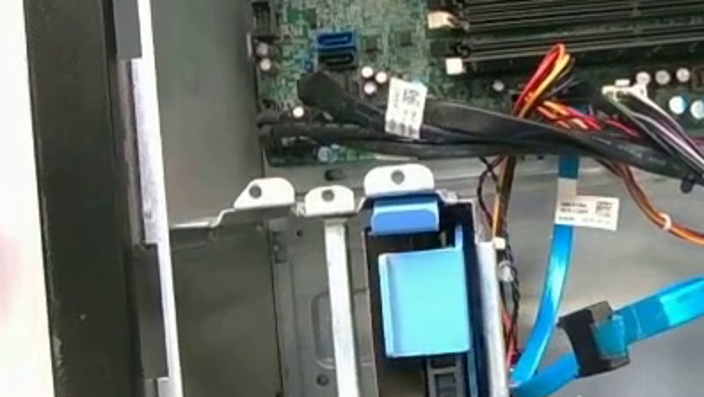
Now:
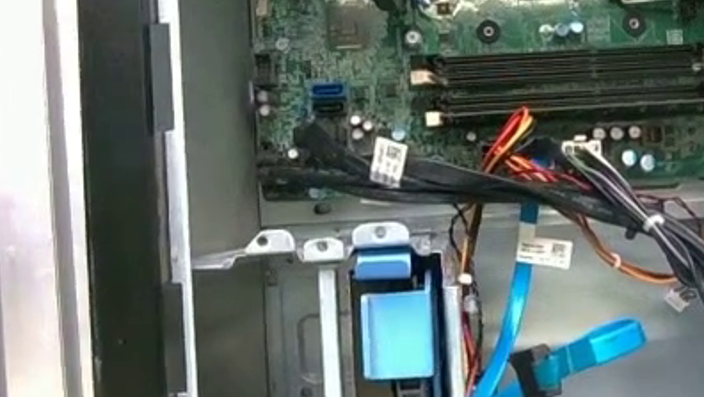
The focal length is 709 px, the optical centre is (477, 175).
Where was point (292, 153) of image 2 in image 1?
[298, 112]
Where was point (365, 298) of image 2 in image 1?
[383, 258]
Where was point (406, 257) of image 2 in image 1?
[432, 206]
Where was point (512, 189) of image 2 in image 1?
[550, 137]
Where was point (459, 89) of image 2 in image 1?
[483, 34]
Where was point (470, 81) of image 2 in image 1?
[494, 24]
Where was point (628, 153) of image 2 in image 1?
[676, 100]
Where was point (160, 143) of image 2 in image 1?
[126, 74]
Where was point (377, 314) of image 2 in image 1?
[399, 277]
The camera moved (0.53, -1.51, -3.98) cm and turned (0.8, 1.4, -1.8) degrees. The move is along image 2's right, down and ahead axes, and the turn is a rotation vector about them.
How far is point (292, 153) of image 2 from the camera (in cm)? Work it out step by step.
Match in image 1: (298, 112)
Lens distortion: small
Without the rotation = (298, 112) rotated by (-0.8, -1.4, 1.8) degrees = (282, 116)
Shift in y = 116 - 153 = -37 px
Pixels from centre = 116 - 175 = -59 px
Depth = (focal length * move down - pixels from centre * move ahead) / shift = (709 * (-1.51) - (-59) * (-3.98)) / (-37) = (-1070.59 - 234.82) / (-37) = -1305.41 / (-37) = 35.3 cm
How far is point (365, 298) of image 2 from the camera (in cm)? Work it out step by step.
Match in image 1: (383, 258)
Lens distortion: small
Without the rotation = (383, 258) rotated by (-0.8, -1.4, 1.8) degrees = (362, 265)
Shift in y = 265 - 298 = -33 px
Pixels from centre = 265 - 175 = 90 px
Depth = (focal length * move down - pixels from centre * move ahead) / shift = (709 * (-1.51) - 90 * (-3.98)) / (-33) = (-1070.59 - (-358.2)) / (-33) = -712.39 / (-33) = 21.6 cm
